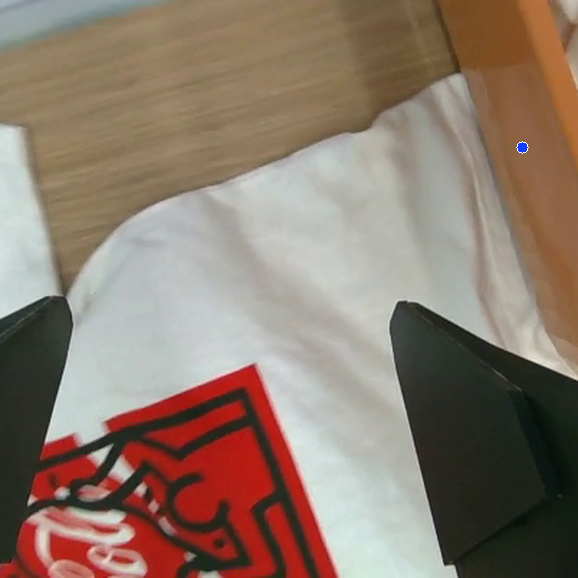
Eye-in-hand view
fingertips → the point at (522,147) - 20 cm
